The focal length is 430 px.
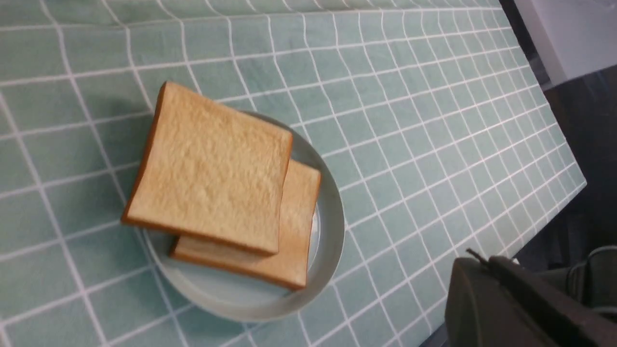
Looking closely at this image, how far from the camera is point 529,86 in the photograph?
87.8 cm

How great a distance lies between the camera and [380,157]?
531 mm

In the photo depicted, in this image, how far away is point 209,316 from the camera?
0.342m

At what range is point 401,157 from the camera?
55.7cm

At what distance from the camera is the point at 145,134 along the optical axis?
358 millimetres

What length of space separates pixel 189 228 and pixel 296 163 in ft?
0.410

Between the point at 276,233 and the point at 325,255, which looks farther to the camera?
the point at 325,255

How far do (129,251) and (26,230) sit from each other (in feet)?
0.217

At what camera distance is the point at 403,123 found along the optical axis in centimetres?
58.4

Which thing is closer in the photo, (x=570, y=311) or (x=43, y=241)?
(x=570, y=311)

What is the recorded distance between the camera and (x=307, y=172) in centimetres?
39.9

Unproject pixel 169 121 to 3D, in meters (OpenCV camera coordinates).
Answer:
(-0.103, -0.042, 0.321)

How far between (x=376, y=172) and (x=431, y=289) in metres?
0.150

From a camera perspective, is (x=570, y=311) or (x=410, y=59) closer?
(x=570, y=311)

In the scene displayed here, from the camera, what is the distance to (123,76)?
1.183 ft

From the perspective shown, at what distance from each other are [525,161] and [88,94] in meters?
0.689

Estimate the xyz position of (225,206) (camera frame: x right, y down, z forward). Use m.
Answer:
(-0.065, 0.021, 0.331)

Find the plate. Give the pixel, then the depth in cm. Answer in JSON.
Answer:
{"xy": [330, 250], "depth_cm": 40.5}
